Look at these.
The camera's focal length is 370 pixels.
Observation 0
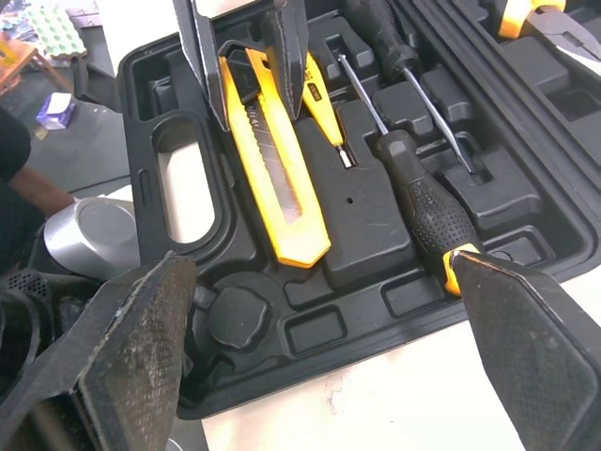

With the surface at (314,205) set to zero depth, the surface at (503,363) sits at -93 mm.
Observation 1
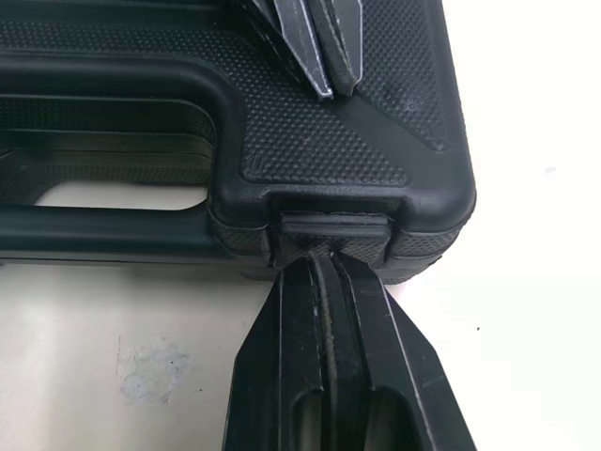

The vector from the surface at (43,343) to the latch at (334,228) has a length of 102 mm.
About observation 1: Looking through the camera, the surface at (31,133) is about 107 mm away.
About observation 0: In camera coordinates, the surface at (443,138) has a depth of 190 mm.
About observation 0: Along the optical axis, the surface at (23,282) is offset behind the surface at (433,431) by 100 mm.
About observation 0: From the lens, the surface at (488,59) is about 193 mm away.
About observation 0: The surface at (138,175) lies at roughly 194 mm from the camera.
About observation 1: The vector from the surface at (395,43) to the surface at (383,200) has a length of 46 mm.
